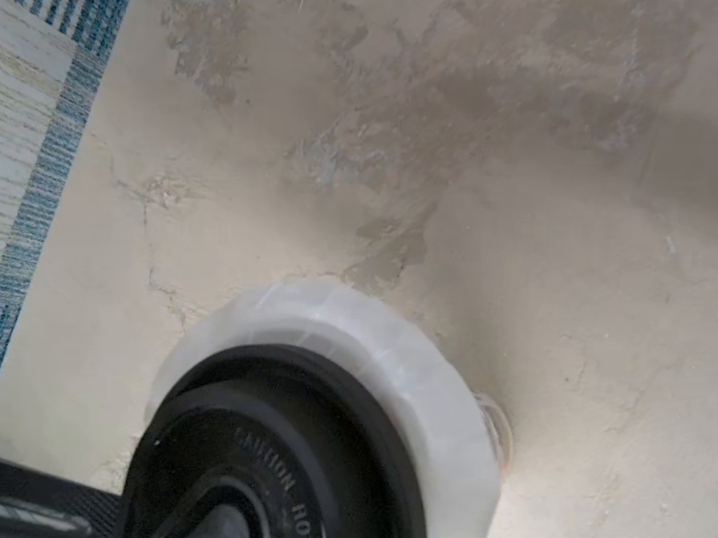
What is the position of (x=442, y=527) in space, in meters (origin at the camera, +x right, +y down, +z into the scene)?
(0.020, 0.058, 0.124)

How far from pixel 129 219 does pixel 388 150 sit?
0.230 m

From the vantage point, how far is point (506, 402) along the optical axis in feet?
0.935

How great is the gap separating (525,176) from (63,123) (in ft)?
1.505

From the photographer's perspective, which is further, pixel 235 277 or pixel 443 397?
pixel 235 277

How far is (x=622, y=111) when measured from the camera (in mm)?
289

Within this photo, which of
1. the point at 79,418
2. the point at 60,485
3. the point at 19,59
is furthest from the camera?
the point at 19,59

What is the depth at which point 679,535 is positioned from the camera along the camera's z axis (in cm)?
24.0

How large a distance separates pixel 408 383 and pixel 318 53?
300mm

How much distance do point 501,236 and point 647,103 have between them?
8.9 centimetres

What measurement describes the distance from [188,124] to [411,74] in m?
0.183

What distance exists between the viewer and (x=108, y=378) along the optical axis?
1.392 ft

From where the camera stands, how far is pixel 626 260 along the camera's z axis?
274 millimetres

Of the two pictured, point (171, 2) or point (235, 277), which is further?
point (171, 2)

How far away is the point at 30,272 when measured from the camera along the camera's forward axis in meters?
0.562

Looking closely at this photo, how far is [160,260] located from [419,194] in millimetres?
214

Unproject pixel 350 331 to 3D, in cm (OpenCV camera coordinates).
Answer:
(-0.3, 1.6, 14.4)

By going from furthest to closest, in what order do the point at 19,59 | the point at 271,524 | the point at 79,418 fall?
the point at 19,59 > the point at 79,418 > the point at 271,524

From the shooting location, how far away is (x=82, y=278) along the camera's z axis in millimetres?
458

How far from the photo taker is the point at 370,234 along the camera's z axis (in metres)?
0.340

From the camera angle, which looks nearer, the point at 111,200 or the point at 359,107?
the point at 359,107

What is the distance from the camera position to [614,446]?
25.9 cm

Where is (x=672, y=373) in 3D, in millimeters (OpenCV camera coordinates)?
(145, 47, 255)
